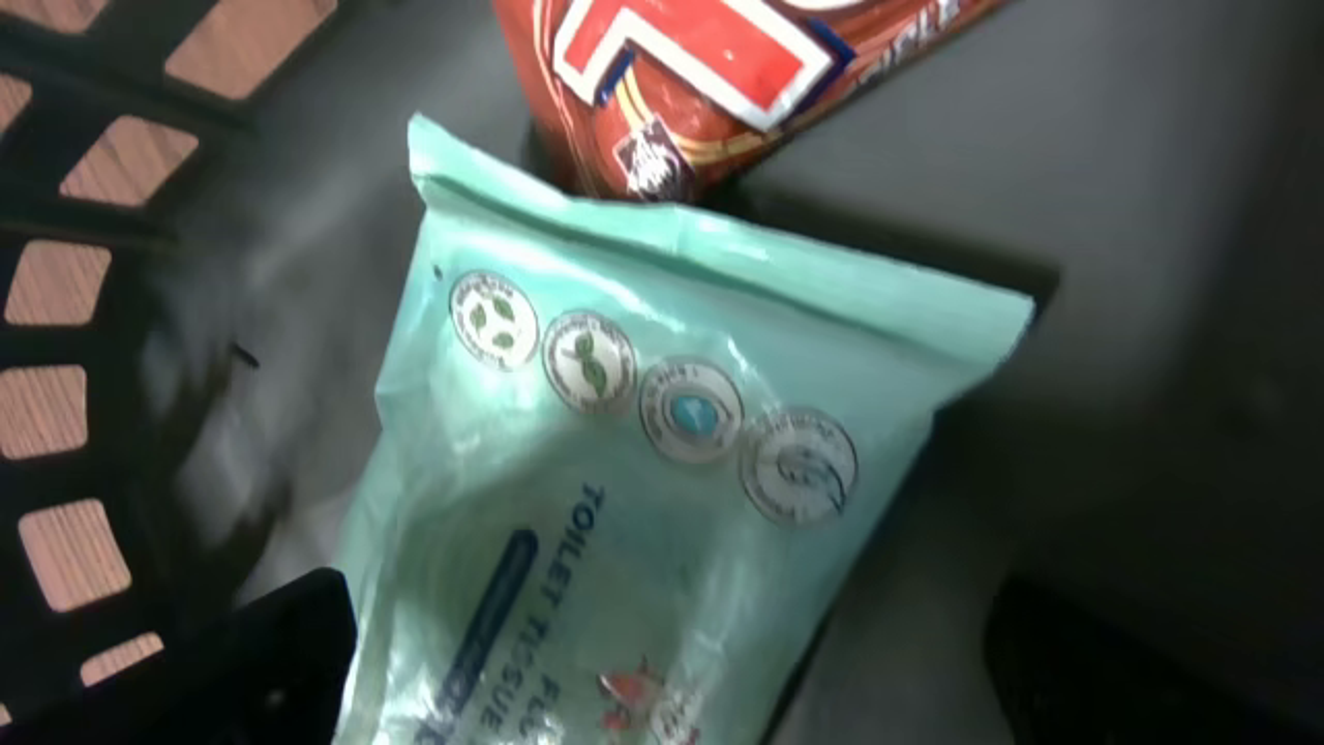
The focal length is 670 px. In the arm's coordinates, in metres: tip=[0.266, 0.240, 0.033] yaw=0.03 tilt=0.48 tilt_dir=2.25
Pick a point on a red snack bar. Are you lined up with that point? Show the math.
Red snack bar: pixel (673, 83)
Where the gripper would land: (688, 574)
Offset right in the picture: about 0.004 m
Offset up in the picture: about 0.070 m
Picture right, in the arm's axes = (cos(yaw), sin(yaw)) = (cos(0.03), sin(0.03)) = (1.000, 0.030)
Picture up, in the arm's axes = (-sin(yaw), cos(yaw)) = (-0.030, 1.000)
Move = offset right * picture right + offset up * picture up = 0.004 * (1.000, 0.030) + 0.070 * (-0.030, 1.000) = (0.002, 0.070) m
Goal = tip + move = (0.266, 0.240) + (0.002, 0.070) = (0.268, 0.310) m
Length of the move = sqrt(0.002^2 + 0.070^2) = 0.070 m
Lined up (within 0.02 m)? 0.070 >= 0.02, so no
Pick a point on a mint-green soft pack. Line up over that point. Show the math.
Mint-green soft pack: pixel (673, 373)
Where the gripper would land: (688, 574)
Offset right in the picture: about 0.004 m
Offset up in the picture: about 0.035 m
Picture right, in the arm's axes = (cos(yaw), sin(yaw)) = (cos(0.03), sin(0.03)) = (1.000, 0.030)
Picture up, in the arm's axes = (-sin(yaw), cos(yaw)) = (-0.030, 1.000)
Move = offset right * picture right + offset up * picture up = 0.004 * (1.000, 0.030) + 0.035 * (-0.030, 1.000) = (0.003, 0.035) m
Goal = tip + move = (0.266, 0.240) + (0.003, 0.035) = (0.269, 0.275) m
Length of the move = sqrt(0.003^2 + 0.035^2) = 0.035 m
Lined up already (within 0.02 m)? 0.035 >= 0.02, so no
